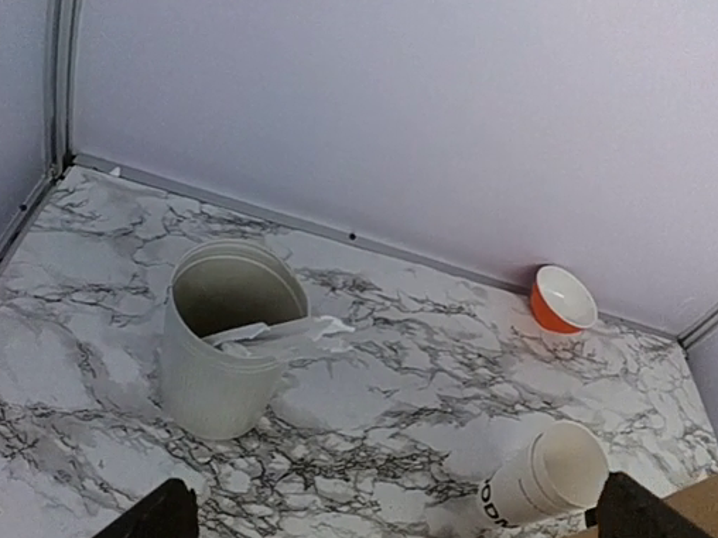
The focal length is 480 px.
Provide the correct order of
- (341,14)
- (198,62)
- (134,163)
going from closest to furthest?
(341,14) < (198,62) < (134,163)

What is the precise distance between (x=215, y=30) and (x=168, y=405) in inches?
15.43

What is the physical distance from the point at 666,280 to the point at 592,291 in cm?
14.8

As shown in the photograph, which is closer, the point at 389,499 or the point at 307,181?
the point at 389,499

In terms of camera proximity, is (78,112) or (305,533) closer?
(305,533)

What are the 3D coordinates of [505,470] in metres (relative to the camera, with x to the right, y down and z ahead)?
(0.138, 0.196, 0.418)

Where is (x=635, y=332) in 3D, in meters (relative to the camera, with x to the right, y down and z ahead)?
(0.509, 0.120, 0.777)

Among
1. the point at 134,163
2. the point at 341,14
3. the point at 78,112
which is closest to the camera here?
the point at 341,14

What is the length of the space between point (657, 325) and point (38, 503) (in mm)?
1019

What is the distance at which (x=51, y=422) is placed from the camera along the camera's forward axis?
34.9 centimetres

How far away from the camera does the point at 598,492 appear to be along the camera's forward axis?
36.5 cm

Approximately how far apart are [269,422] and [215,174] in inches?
13.41

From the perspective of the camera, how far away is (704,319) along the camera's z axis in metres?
0.814

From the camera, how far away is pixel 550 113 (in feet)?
1.742

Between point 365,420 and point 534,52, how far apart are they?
44.4cm

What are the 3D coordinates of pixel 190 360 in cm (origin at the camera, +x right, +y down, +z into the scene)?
(-11.8, 6.4, 31.5)

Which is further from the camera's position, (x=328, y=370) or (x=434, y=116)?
(x=434, y=116)

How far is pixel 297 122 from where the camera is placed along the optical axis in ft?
1.825

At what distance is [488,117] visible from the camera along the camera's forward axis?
54.1 cm

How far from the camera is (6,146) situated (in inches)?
17.08

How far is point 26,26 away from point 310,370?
490 millimetres

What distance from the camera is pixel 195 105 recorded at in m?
0.537

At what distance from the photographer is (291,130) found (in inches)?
22.21
